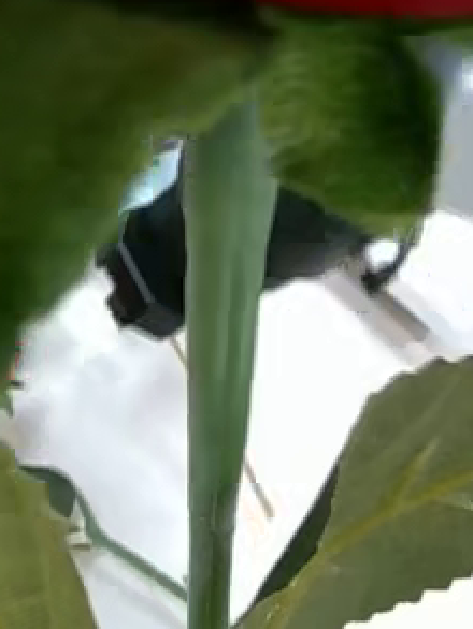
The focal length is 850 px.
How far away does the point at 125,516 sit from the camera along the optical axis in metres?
0.453

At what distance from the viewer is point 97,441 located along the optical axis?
469mm

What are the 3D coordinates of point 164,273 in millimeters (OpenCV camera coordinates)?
(-34, -19, 399)

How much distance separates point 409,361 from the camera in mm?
678

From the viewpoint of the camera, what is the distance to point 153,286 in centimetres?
40.1

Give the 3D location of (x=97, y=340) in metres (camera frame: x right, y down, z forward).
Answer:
(-0.084, 0.016, 0.511)

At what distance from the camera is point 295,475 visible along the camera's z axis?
1.771ft

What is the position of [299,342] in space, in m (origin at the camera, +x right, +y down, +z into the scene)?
(0.046, 0.020, 0.615)

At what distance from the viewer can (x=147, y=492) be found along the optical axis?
0.470m

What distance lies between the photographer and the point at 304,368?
602 millimetres

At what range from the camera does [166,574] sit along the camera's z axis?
1.464ft

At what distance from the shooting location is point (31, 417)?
454 millimetres
